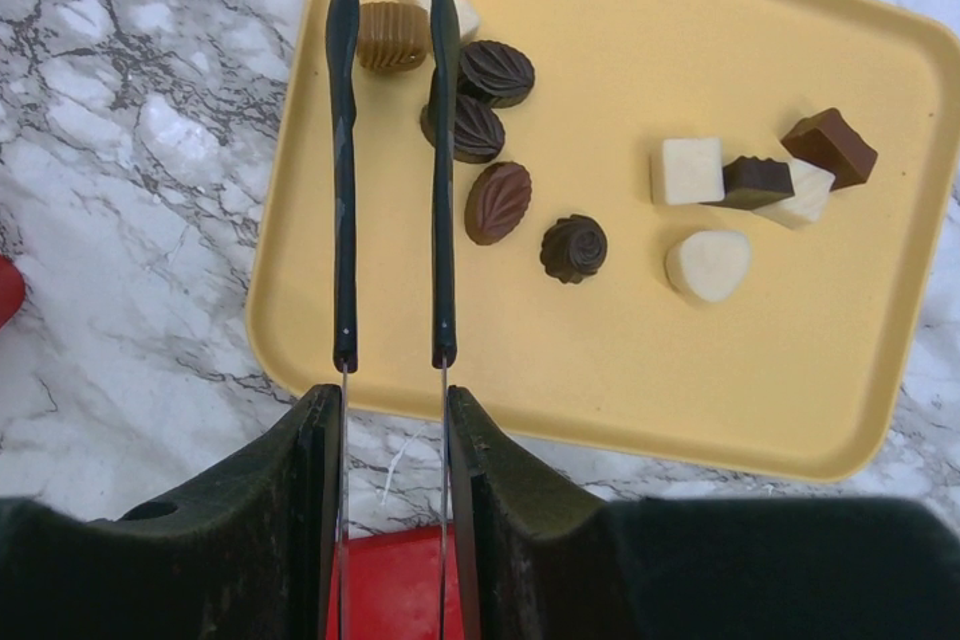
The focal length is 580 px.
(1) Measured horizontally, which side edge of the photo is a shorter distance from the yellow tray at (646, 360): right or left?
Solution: right
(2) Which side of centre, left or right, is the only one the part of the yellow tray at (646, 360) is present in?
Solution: right
